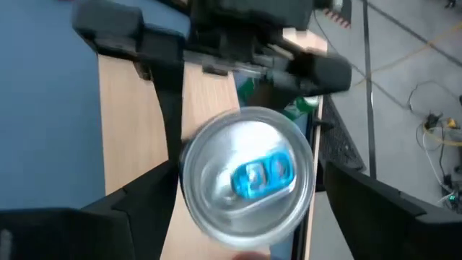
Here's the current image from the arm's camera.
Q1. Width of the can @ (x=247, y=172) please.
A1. 5.8 centimetres

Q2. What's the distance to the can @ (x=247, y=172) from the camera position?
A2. 9.4 centimetres

